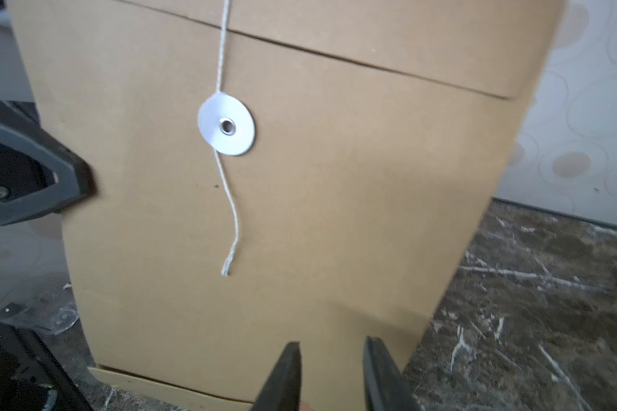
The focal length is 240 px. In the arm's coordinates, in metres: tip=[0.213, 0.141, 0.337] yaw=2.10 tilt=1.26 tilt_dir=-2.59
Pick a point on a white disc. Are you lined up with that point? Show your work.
White disc: at (225, 119)
Where the gripper would land if it went straight down: (348, 408)
Gap right in the image ≈ -0.042 m
Gap up in the image ≈ 0.070 m
Image right, in the arm's axes = (cos(yaw), sin(yaw)) = (cos(2.10), sin(2.10)) = (-0.505, 0.863)
Image up, in the arm's axes = (-sin(yaw), cos(yaw)) = (-0.863, -0.505)
Move = gap right × image right + gap up × image up = -0.042 × (-0.505, 0.863) + 0.070 × (-0.863, -0.505) = (-0.039, -0.072) m
Goal = tip + move = (0.213, 0.141) + (-0.039, -0.072) = (0.174, 0.069) m
Length of the move = √((-0.039)² + (-0.072)²) = 0.082 m
Lined up (within 0.02 m)? 0.082 ≥ 0.02, so no
